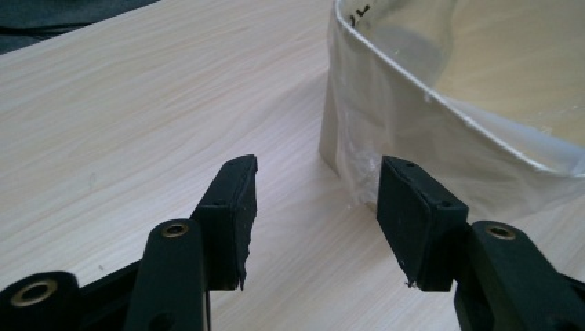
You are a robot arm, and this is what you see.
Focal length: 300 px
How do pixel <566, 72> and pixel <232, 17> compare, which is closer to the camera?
Pixel <566, 72>
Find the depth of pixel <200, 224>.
0.075 m
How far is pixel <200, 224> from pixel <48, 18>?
1.815 m
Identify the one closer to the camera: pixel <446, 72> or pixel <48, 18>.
Pixel <446, 72>
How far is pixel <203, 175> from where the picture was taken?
0.277 m
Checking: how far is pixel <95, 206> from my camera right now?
0.258 m
